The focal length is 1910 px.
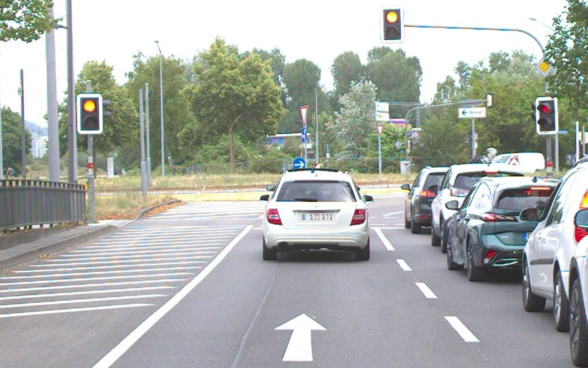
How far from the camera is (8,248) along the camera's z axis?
100 feet

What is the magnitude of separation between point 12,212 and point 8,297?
32.8ft

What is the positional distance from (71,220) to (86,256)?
7099 mm

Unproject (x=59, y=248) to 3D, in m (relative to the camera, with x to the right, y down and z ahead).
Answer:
(-3.95, 1.09, 32.20)

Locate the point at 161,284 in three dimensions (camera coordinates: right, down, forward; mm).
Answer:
(-1693, 1282, 24473)

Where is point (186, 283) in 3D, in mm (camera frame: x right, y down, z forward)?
(-1387, 1273, 24634)

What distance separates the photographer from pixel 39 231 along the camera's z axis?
3441cm

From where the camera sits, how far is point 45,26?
33.5 m

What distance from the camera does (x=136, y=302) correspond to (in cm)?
2152

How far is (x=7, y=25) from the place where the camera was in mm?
33395

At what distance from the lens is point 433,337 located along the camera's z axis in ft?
56.1

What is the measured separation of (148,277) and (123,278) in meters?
0.36

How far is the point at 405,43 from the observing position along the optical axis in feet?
165

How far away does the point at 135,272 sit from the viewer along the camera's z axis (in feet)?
90.0

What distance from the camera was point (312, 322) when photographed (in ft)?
61.7
